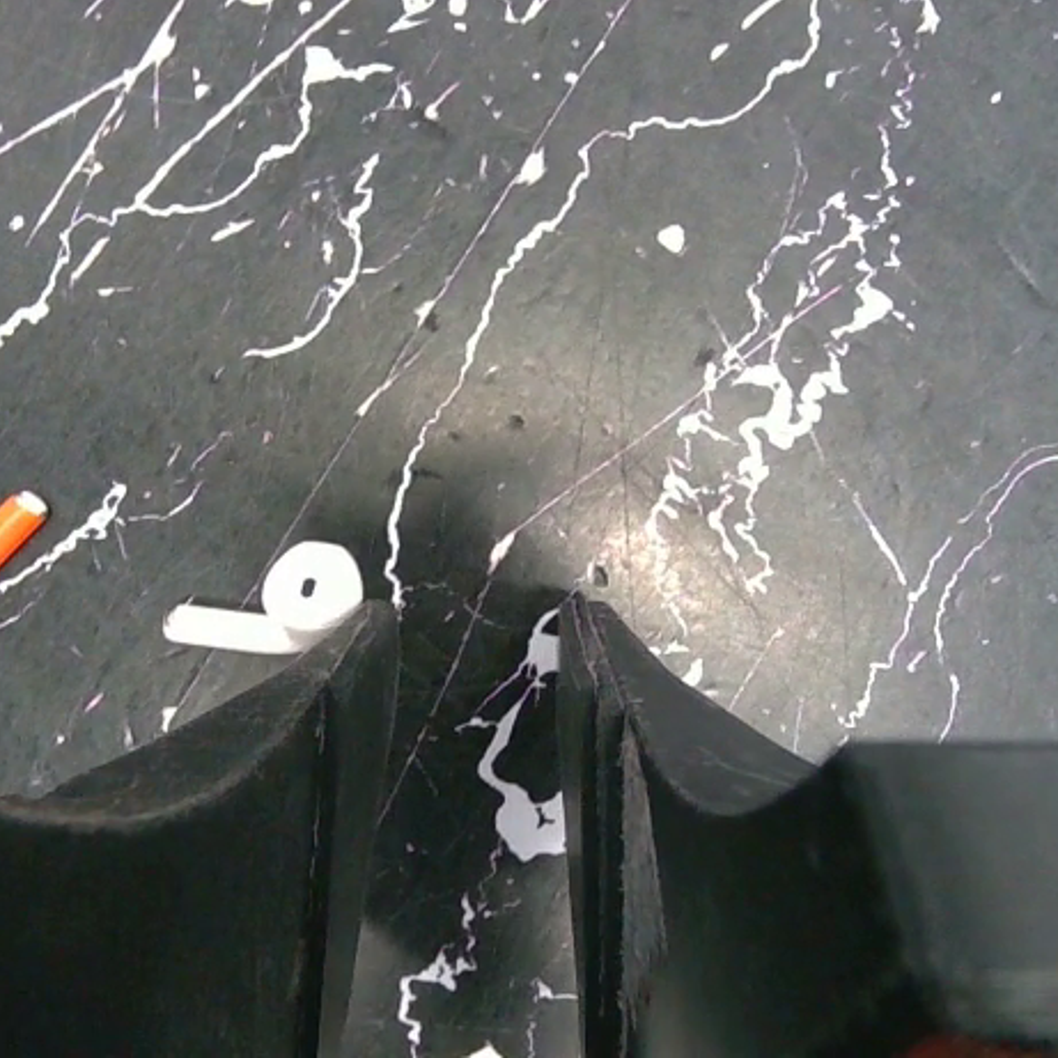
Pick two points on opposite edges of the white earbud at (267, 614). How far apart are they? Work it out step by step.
Real size ≈ 2.9 cm
Edges: (207, 646), (356, 569)
Size in pixels = sqrt((356 - 207)^2 + (646 - 569)^2) = 168 px
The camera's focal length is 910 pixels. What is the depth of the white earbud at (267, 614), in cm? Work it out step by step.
Depth = focal length * real size / size in pixels = 910 * 2.9 / 168 = 15.7 cm
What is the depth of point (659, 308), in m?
0.156
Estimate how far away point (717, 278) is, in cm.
15.6
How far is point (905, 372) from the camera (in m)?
0.158
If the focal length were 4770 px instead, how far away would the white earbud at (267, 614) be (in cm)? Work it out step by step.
Depth = focal length * real size / size in pixels = 4770 * 2.9 / 168 = 82.3 cm
